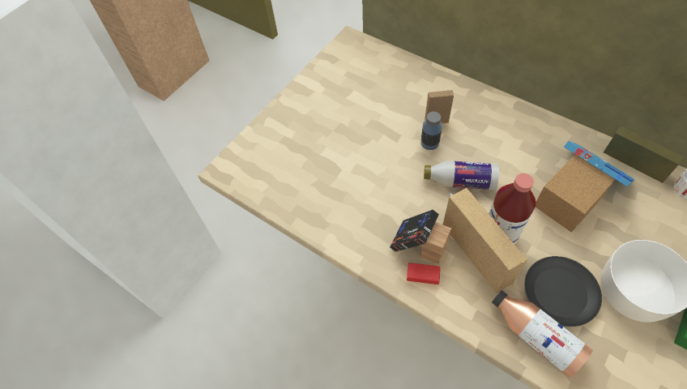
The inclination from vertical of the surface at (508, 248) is 90 degrees.
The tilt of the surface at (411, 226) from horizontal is 57 degrees.
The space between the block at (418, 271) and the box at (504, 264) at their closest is 6 cm.
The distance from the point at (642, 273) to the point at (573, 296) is 15 cm.
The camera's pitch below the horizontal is 58 degrees.
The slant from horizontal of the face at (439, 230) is 0 degrees.
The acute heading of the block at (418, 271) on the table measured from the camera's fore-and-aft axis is 76 degrees.
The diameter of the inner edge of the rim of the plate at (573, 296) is 14 cm.
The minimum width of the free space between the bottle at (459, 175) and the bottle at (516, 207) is 7 cm.
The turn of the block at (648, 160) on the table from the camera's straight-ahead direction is 45 degrees.
